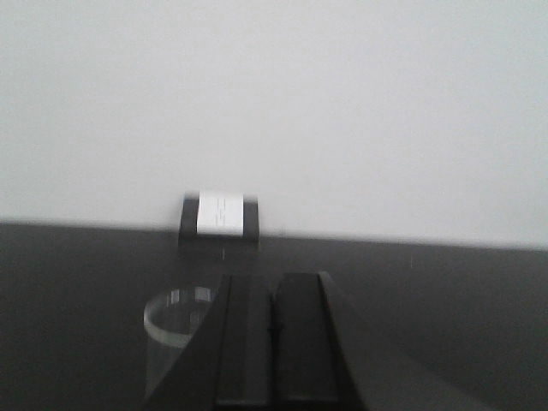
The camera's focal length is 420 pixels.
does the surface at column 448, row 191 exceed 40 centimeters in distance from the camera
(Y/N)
Y.
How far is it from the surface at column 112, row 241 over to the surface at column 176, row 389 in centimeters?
Around 76.2 centimeters, point to point.
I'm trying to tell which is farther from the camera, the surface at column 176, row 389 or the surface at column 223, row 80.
The surface at column 223, row 80 is the farther one.
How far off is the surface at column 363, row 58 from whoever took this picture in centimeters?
Estimated at 83.1 centimeters.
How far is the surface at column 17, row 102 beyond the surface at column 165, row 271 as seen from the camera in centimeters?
The surface at column 17, row 102 is 11.4 centimeters farther back.
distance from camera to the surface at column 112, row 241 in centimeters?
77.9 centimeters, roughly.
